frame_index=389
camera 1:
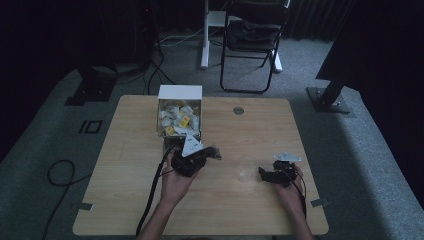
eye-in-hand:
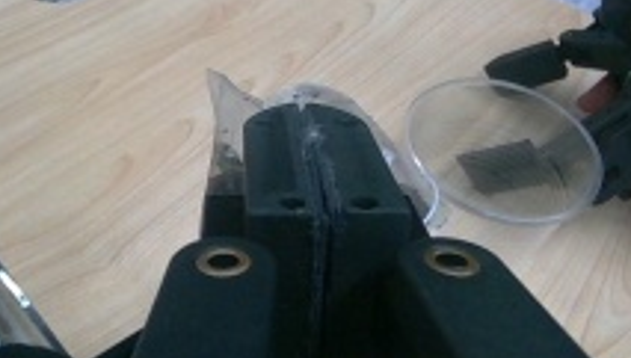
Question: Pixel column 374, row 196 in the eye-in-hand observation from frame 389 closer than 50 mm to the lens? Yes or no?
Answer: no

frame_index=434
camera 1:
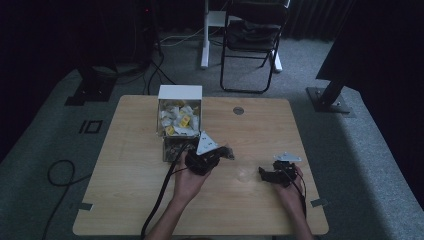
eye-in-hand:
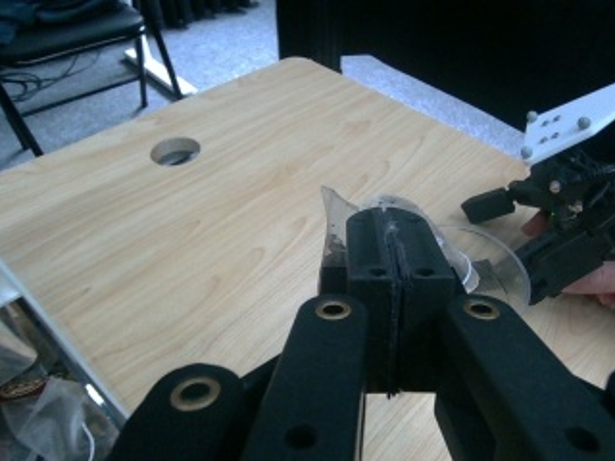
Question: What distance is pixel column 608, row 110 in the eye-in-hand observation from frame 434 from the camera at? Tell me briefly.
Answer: Estimated at 215 mm.

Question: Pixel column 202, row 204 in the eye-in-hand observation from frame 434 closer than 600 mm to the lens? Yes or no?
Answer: yes

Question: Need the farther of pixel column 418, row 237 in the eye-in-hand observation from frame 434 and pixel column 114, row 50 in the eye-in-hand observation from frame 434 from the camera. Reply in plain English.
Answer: Pixel column 114, row 50 in the eye-in-hand observation from frame 434, I'd say.

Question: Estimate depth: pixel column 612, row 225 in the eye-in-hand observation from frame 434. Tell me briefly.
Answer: Roughly 237 mm from the viewpoint.

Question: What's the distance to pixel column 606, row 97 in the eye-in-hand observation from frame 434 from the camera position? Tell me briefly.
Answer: Maybe 226 mm.

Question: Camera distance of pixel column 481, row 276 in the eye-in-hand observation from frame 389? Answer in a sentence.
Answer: I'd say 76 mm.

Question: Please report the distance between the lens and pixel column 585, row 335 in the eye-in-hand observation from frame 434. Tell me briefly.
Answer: 286 mm or so.

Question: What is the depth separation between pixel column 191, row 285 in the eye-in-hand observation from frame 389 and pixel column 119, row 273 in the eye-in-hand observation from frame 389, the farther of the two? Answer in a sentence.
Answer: It's 224 mm farther away.

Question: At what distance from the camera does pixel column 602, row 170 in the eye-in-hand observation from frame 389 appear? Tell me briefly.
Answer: Maybe 293 mm.

